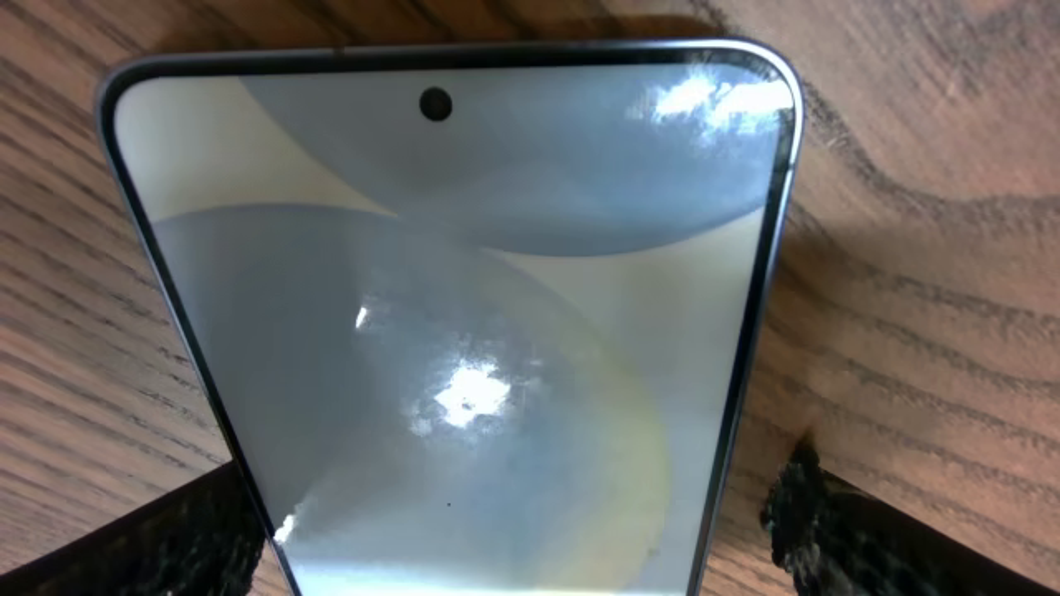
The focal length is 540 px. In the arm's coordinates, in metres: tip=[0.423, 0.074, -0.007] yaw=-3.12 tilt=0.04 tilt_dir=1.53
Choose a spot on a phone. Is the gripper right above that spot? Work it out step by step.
Phone: at (457, 225)
Spot straight below the gripper: (526, 489)
Gap right in the image ≈ -0.009 m
Gap up in the image ≈ 0.051 m
Image right, in the arm's axes = (cos(yaw), sin(yaw)) = (cos(-3.12), sin(-3.12)) = (-1.000, -0.022)
Image up, in the arm's axes = (-sin(yaw), cos(yaw)) = (0.022, -1.000)
Move = gap right × image right + gap up × image up = -0.009 × (-1.000, -0.022) + 0.051 × (0.022, -1.000) = (0.010, -0.051) m
New position = tip + move = (0.423, 0.074) + (0.010, -0.051) = (0.433, 0.023) m
Length of the move = √(0.010² + (-0.051)²) = 0.052 m
Lined up (within 0.02 m)? 0.052 ≥ 0.02, so no
